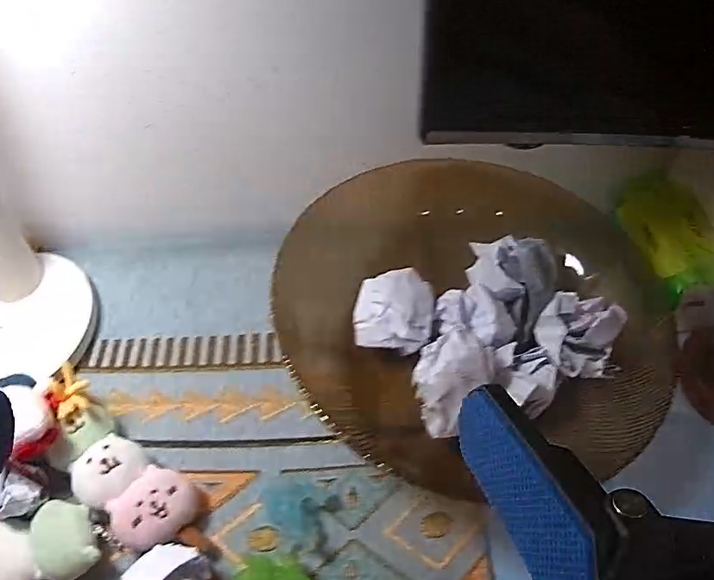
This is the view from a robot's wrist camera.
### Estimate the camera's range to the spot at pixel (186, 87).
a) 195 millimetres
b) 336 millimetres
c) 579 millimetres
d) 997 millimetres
b)

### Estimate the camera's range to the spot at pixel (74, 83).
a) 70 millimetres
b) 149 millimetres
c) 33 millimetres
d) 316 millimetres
d)

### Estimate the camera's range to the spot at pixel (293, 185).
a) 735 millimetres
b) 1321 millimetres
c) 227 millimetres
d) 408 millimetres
d)

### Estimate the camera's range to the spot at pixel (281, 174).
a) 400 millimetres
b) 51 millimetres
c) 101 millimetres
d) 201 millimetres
a)

